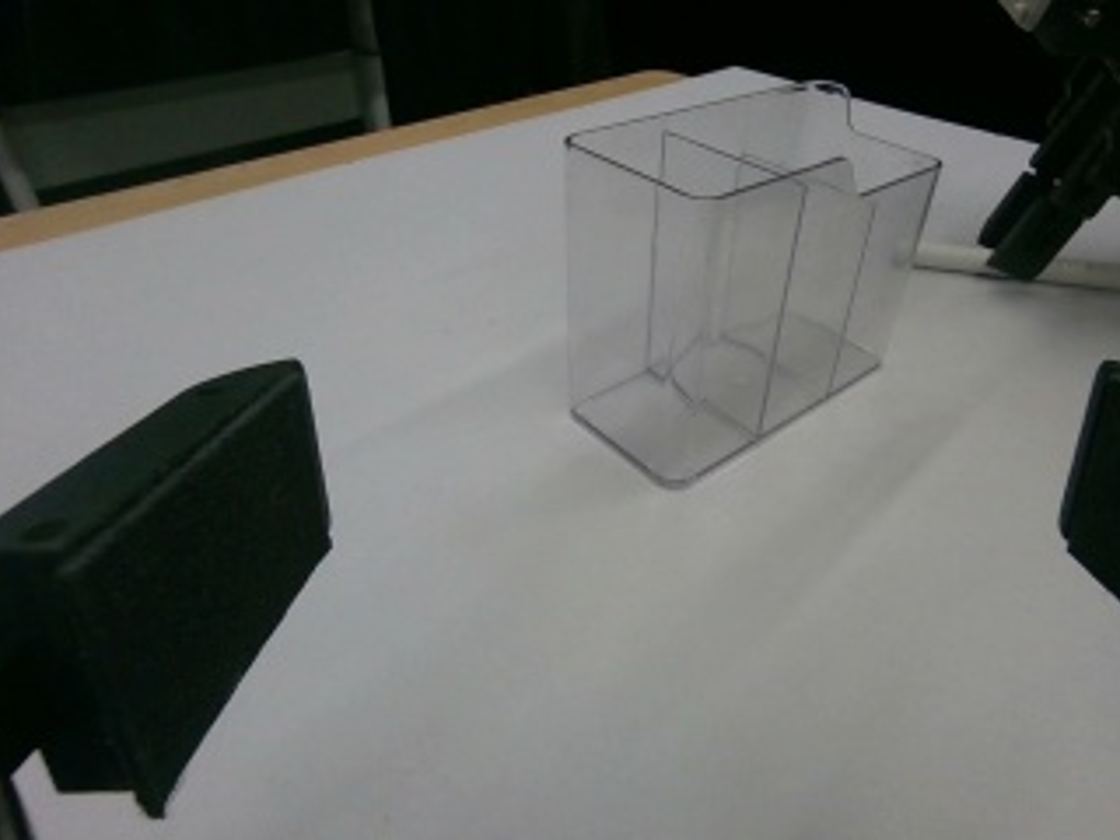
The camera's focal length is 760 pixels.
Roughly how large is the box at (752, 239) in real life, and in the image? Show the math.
Real span ≈ 12.7 cm
Edges: (750, 93), (757, 443)
Apparent span = √((757 − 750)² + (443 − 93)²) = 350 px
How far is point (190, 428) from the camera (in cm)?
7.0
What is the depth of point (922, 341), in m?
0.342
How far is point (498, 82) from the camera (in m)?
2.123
